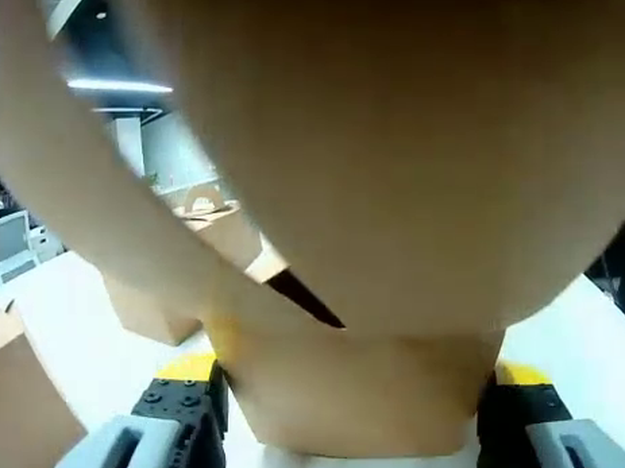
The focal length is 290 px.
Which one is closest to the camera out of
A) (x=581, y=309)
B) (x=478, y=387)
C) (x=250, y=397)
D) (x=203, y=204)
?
(x=478, y=387)

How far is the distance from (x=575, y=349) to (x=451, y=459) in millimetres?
121

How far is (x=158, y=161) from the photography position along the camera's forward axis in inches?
205.15

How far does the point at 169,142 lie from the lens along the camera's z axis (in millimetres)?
5155

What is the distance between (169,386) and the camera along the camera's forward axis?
8.0cm

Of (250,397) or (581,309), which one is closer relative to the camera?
(250,397)

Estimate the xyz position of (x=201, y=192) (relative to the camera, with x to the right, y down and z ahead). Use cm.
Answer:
(-13.7, -5.0, 32.9)

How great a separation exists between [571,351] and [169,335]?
0.305 metres

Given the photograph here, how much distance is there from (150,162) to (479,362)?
252.66 inches

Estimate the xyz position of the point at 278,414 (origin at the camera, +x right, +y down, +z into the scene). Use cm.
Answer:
(-1.5, 7.2, 9.7)

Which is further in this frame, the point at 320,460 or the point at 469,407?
the point at 320,460

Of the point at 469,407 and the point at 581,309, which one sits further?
the point at 581,309

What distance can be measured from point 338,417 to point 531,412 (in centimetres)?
6.8

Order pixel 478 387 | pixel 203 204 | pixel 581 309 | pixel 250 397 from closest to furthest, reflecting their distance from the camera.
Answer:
pixel 478 387
pixel 250 397
pixel 581 309
pixel 203 204

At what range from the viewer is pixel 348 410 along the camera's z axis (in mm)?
87

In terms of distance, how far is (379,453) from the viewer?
0.097 meters

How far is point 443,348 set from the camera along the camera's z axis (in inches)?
2.74

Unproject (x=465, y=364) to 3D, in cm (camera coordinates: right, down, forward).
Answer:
(4.6, 4.1, 7.2)

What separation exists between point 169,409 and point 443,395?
88mm

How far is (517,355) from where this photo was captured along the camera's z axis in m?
0.139

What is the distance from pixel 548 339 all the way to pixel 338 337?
178mm

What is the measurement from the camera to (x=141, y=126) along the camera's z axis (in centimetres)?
514.8

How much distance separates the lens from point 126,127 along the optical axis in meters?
4.779
